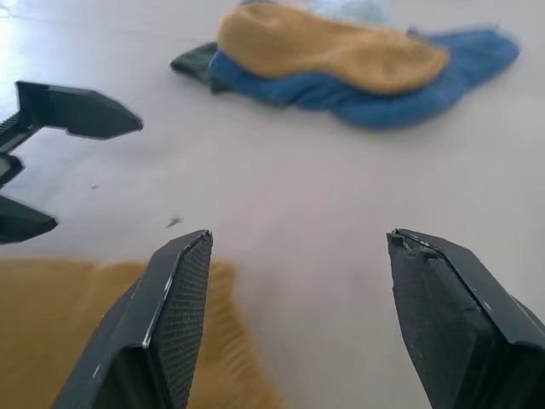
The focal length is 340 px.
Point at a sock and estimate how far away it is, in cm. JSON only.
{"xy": [275, 40], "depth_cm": 27.2}
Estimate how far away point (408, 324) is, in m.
0.09
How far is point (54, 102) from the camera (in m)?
0.20
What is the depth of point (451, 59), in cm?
28.9
